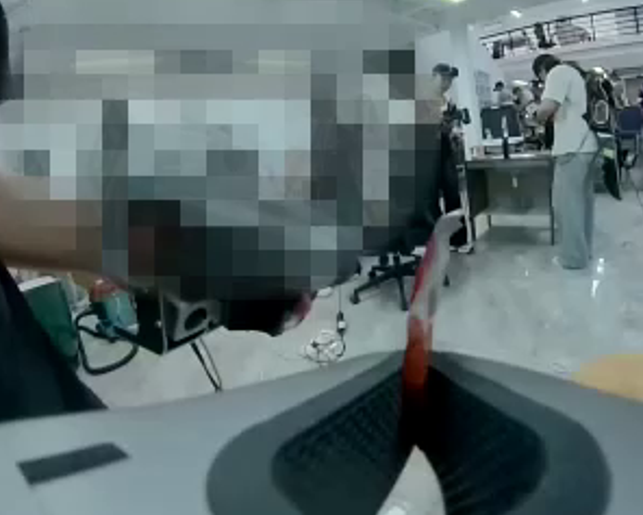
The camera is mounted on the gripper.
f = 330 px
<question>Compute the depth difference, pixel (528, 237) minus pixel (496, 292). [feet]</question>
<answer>Pixel (528, 237) sits 2.0 feet further back.</answer>
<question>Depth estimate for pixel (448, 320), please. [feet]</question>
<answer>6.0 feet, roughly.</answer>
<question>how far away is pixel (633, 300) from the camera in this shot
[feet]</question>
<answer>Close to 4.3 feet.</answer>
